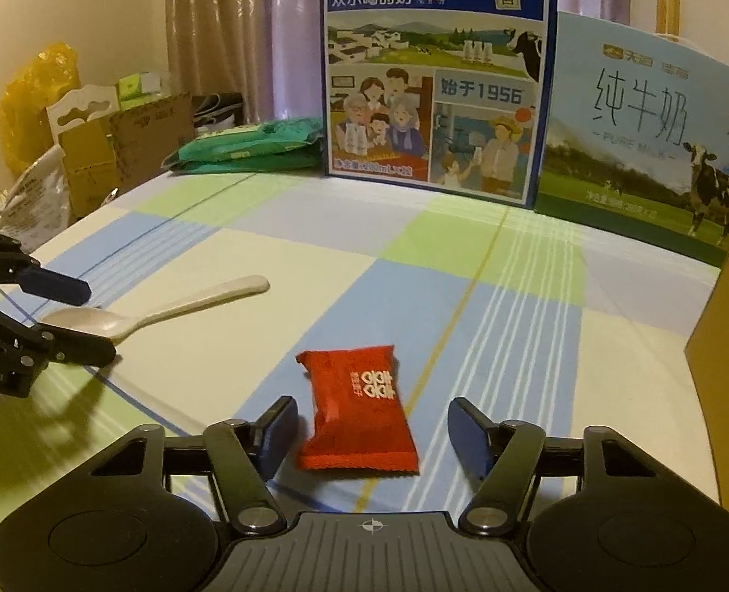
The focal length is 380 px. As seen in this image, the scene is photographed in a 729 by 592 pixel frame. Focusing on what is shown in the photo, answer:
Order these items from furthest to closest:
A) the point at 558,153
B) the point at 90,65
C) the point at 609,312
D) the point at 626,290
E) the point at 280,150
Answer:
the point at 90,65
the point at 280,150
the point at 558,153
the point at 626,290
the point at 609,312

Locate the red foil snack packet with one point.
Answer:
(357,410)

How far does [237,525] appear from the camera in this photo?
0.05 m

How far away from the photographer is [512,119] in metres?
0.31

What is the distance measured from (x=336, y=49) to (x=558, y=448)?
0.39 metres

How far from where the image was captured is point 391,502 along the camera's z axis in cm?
13.4

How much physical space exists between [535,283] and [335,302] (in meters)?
0.14

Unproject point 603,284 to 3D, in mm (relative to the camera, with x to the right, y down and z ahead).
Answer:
(176, -10, 250)

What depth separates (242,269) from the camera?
0.884ft

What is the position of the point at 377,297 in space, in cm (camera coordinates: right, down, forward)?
(0.8, 0.1, 24.0)

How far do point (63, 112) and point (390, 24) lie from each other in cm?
128.0

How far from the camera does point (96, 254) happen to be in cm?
30.0

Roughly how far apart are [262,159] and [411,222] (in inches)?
8.76

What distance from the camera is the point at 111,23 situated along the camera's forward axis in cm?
114.6

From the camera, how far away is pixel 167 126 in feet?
3.35

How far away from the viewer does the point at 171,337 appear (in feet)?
0.69

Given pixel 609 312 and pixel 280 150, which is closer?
pixel 609 312

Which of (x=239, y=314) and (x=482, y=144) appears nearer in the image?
(x=239, y=314)
